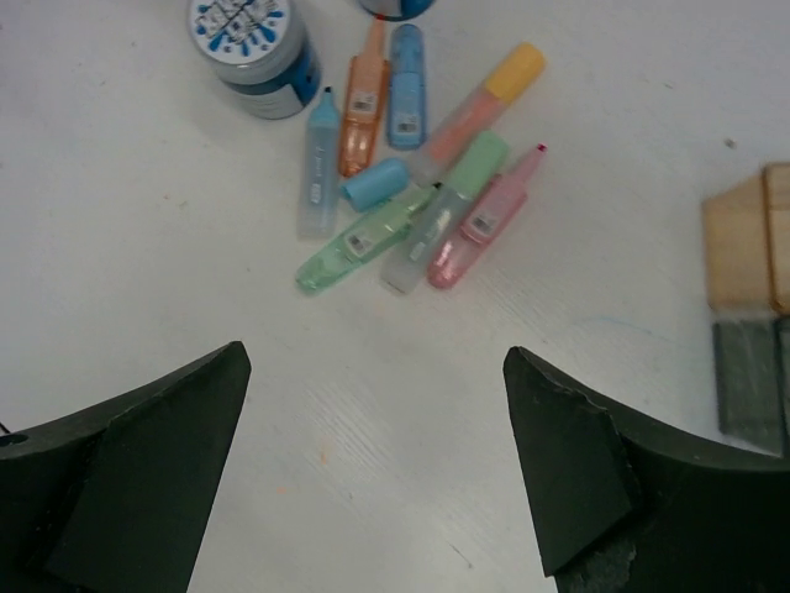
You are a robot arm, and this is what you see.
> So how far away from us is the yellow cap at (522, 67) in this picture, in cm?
31.7 centimeters
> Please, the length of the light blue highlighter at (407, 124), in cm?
8.7 centimeters
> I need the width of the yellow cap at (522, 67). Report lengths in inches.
0.9 inches
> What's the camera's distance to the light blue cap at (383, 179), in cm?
31.8 centimeters
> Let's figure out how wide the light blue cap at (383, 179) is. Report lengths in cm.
2.4 centimeters
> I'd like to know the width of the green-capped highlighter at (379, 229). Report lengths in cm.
2.6 centimeters
